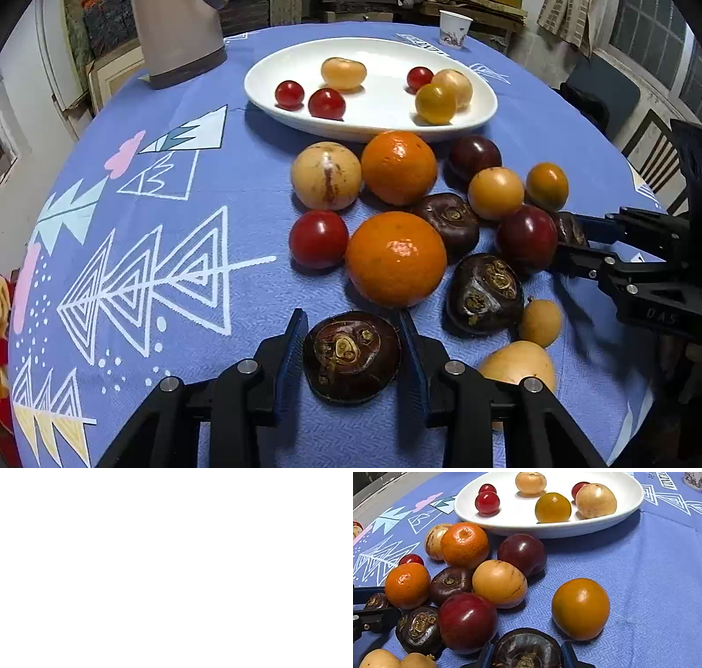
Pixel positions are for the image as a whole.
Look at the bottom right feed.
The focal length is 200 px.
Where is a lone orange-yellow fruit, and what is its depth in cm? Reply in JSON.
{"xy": [580, 608], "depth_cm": 11.3}
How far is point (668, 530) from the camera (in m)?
0.193
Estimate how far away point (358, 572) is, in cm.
24.2
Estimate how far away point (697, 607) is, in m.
0.126
